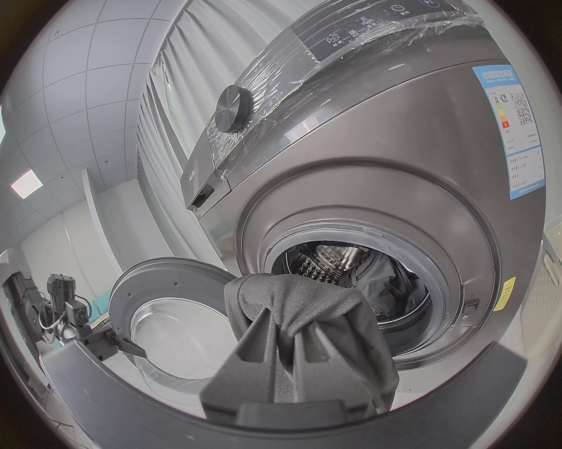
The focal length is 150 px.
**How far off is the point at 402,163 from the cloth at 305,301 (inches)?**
about 5.0 inches

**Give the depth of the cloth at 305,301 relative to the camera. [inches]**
about 3.0 inches

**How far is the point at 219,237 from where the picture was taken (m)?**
about 0.334 metres

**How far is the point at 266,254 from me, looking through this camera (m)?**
about 0.257 metres

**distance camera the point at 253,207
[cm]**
about 23.4 centimetres

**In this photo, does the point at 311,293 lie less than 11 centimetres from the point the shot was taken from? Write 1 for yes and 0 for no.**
1

